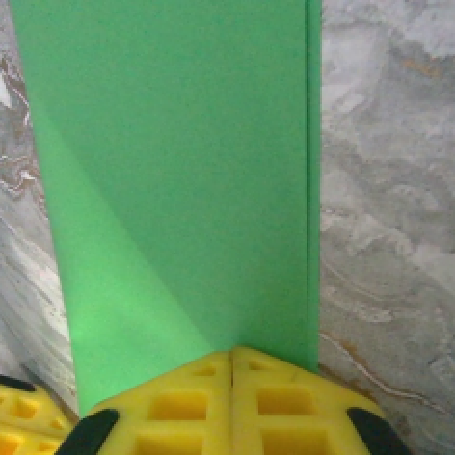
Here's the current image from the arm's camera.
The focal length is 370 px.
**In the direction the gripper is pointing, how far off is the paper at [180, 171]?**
It's 0.020 meters.

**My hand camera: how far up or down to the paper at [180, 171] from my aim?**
It's 0.045 meters up.

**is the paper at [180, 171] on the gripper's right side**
no

